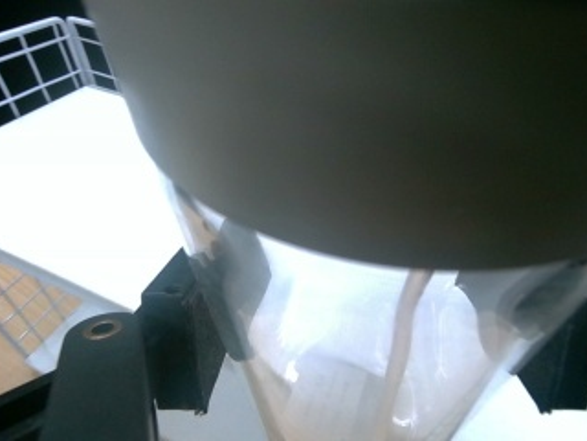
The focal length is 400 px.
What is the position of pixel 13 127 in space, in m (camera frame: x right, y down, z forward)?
(-0.185, -0.062, 0.279)

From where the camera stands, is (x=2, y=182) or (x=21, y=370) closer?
(x=2, y=182)

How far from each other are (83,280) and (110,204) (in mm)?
51

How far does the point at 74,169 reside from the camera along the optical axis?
24.5 cm

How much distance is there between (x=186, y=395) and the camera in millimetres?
79

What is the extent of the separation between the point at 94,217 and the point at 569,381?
0.21 metres

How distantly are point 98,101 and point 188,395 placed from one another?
28.5 centimetres

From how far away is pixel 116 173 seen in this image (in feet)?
0.79

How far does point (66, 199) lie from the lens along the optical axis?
0.738ft

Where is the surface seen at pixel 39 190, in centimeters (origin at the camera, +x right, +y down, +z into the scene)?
(-14.0, -1.7, 23.1)

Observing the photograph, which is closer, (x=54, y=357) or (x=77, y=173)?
(x=77, y=173)

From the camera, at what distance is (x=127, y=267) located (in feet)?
0.62

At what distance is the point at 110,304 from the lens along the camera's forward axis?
0.18 metres

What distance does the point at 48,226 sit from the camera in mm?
210

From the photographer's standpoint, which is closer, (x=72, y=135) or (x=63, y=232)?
(x=63, y=232)

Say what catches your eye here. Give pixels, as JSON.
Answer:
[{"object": "lid", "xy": [395, 138]}]

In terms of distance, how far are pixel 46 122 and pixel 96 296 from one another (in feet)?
0.54

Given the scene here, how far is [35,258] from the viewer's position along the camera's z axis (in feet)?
0.64
